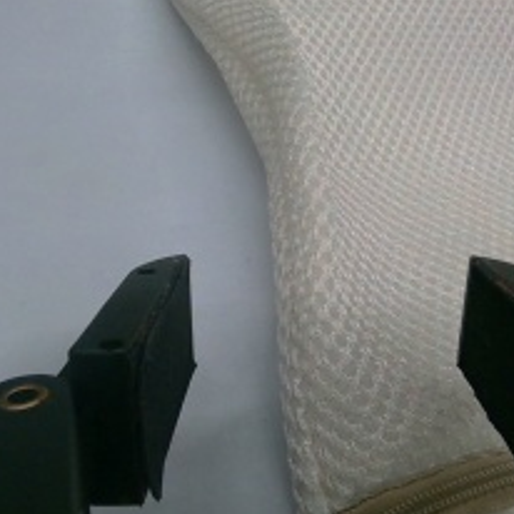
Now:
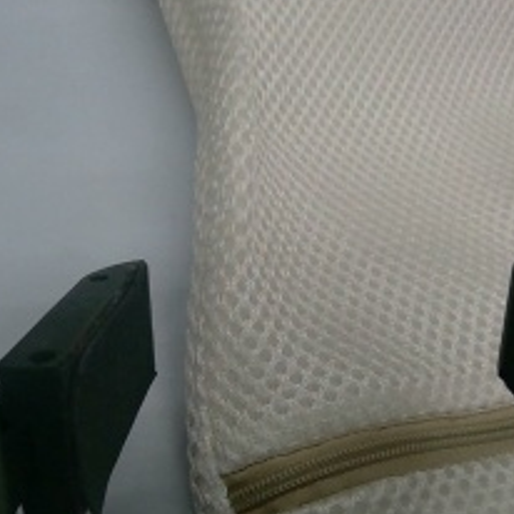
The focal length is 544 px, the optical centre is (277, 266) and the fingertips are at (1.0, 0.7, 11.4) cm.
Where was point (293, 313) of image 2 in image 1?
[388, 339]
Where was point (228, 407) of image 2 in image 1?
[334, 439]
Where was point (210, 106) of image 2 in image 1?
[280, 146]
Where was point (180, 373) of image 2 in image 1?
[277, 409]
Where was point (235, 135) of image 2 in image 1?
[310, 169]
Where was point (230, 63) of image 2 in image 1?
[297, 105]
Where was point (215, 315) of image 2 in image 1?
[310, 344]
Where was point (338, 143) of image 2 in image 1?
[403, 177]
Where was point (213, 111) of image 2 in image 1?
[284, 150]
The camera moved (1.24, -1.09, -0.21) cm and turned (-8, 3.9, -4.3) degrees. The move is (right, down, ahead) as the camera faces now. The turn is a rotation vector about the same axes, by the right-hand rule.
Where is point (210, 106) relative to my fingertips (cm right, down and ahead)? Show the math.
In image 1: (280, 146)
Lens distortion: small
With the camera's turn undone = (280, 146) rotated by (8, -3.9, 4.3) degrees = (255, 62)
Disparity in x = 255 - 210 = 45 px
Pixels from centre = 255 - 277 = -22 px
Depth = (focal length × move right - pixels from centre × move ahead) / disparity = (544 × 1.24 - (-22) × (-0.21)) / 45 = (674.56 - 4.62) / 45 = 669.94 / 45 = 14.9 cm
Right of the camera = (x - centre x) × depth / focal length = (210 - 277) × 14.9 / 544 = -1.8 cm
Down from the camera = (y - centre y) × depth / focal length = (106 - 266) × 14.9 / 544 = -4.4 cm
From the fingertips = (right, down, depth) - fingertips = (-1.8, -4.4, 14.9) - (1.0, 0.7, 11.4) = (-2.8, -5.1, 3.5) cm
Between the fingers? no
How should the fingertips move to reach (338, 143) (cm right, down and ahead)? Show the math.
In image 1: (403, 177)
Lens distortion: small
With the camera's turn undone = (403, 177) rotated by (8, -3.9, 4.3) degrees = (377, 107)
Disparity in x = 377 - 338 = 39 px
Pixels from centre = 377 - 277 = 100 px
Depth = (focal length × move right - pixels from centre × move ahead) / disparity = (544 × 1.24 - 100 × (-0.21)) / 39 = (674.56 - (-21)) / 39 = 695.56 / 39 = 17.8 cm
Right of the camera = (x - centre x) × depth / focal length = (338 - 277) × 17.8 / 544 = 2.0 cm
Down from the camera = (y - centre y) × depth / focal length = (143 - 266) × 17.8 / 544 = -4.0 cm
From the fingertips = (right, down, depth) - fingertips = (2.0, -4.0, 17.8) - (1.0, 0.7, 11.4) = (1.0, -4.7, 6.4) cm
Between the fingers? no
